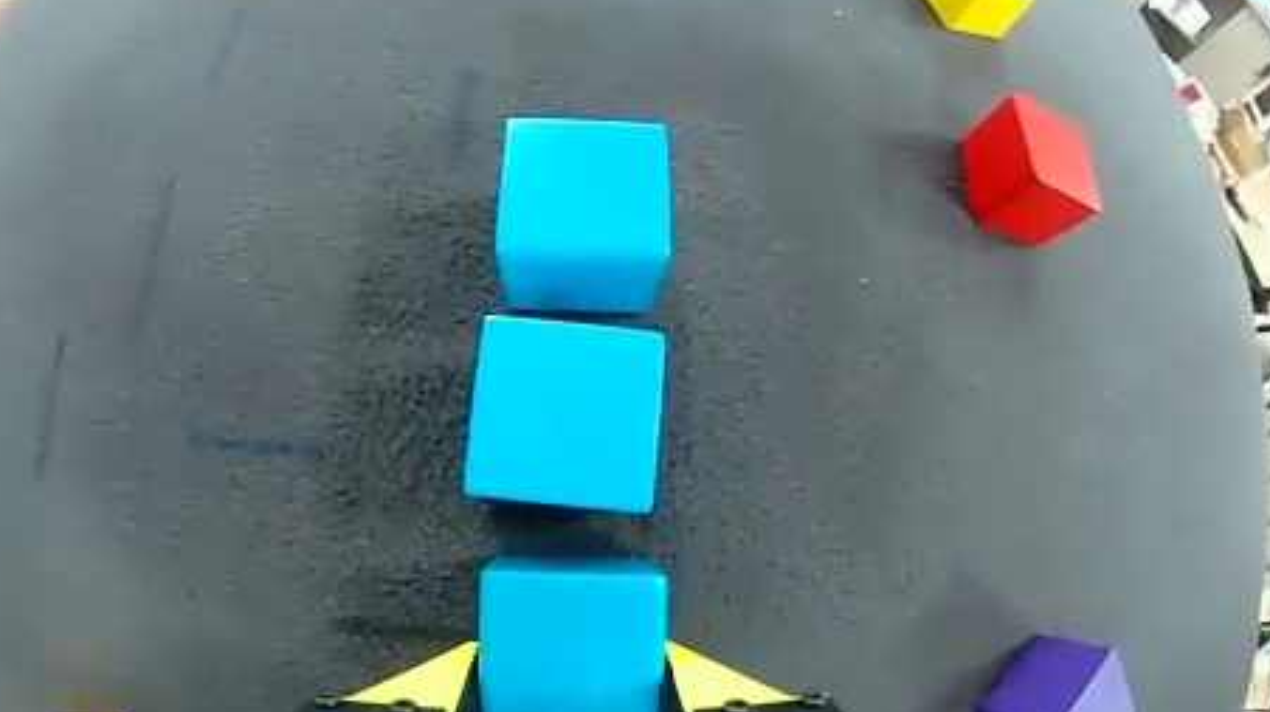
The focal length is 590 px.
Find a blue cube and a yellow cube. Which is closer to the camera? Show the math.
Blue cube: pixel (587, 187), depth ≈ 10.0 cm
Yellow cube: pixel (995, 7), depth ≈ 12.7 cm
Compare the depths: 10.0 < 12.7
Closer to the camera: blue cube
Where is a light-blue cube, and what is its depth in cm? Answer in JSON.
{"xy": [570, 626], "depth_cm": 9.0}
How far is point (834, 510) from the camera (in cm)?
12.2
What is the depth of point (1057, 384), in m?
0.128
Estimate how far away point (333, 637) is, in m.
0.116
